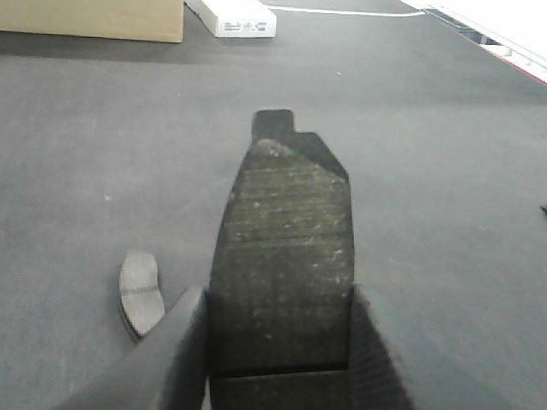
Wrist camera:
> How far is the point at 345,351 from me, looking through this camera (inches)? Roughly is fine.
5 inches
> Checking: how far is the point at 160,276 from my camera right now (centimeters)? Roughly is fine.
47 centimeters
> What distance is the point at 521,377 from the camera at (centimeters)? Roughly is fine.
42 centimeters
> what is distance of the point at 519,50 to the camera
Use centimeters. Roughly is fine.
119 centimeters
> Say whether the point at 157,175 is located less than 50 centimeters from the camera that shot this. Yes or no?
No
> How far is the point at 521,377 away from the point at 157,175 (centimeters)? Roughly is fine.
43 centimeters
